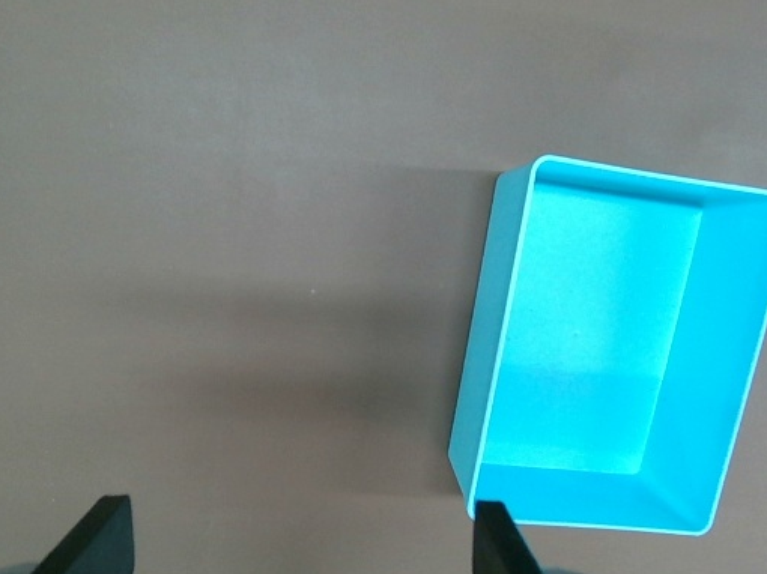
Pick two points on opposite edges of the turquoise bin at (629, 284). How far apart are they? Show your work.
Physical span ≈ 24.9 cm
Edge pixels: (472, 327), (752, 376)
Span in pixels = √((752 - 472)² + (376 - 327)²) = 284 px
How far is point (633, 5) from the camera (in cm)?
54.1
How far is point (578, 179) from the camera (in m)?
0.532
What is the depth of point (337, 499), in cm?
60.5
